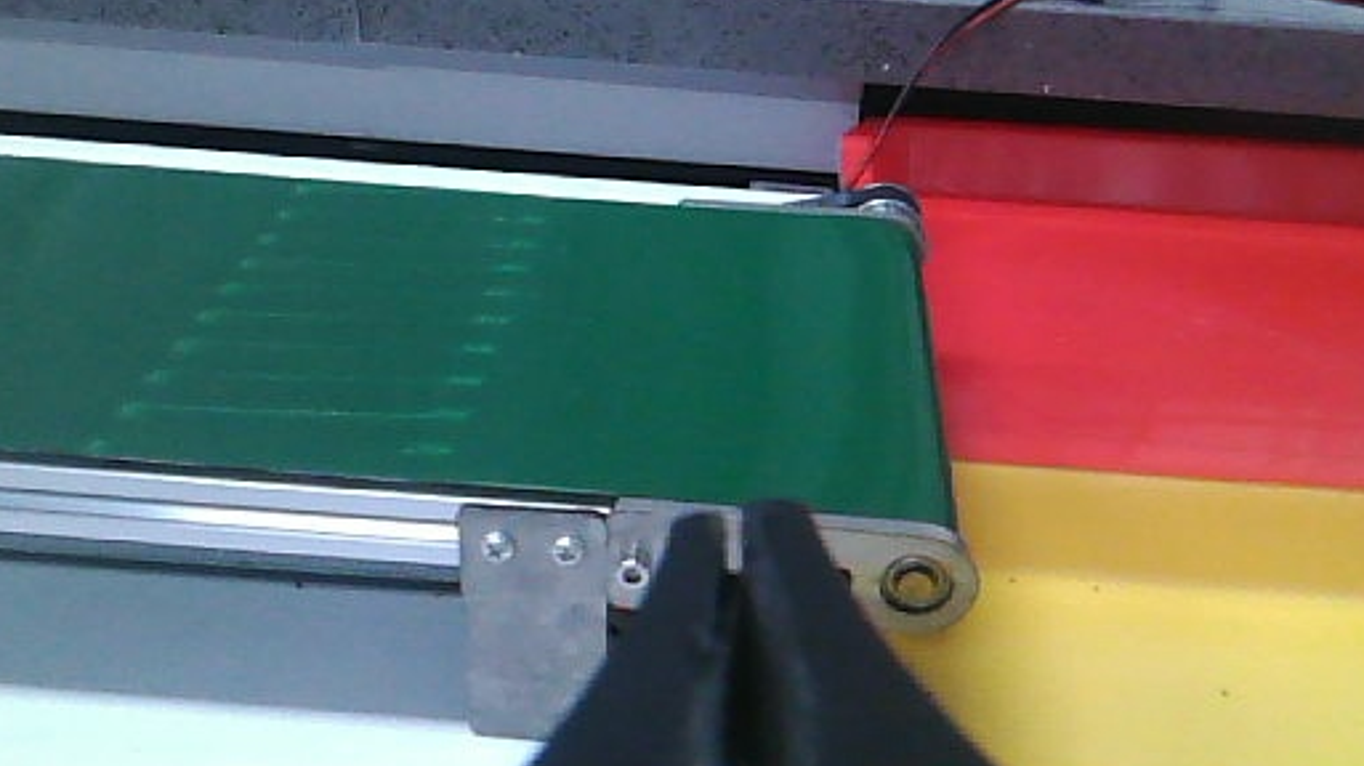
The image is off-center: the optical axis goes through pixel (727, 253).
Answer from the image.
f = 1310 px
What is the camera-relative position of the metal bracket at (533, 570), in cm, with the axes x right, y down, z forward?
Answer:
(-4.3, 7.0, 29.2)
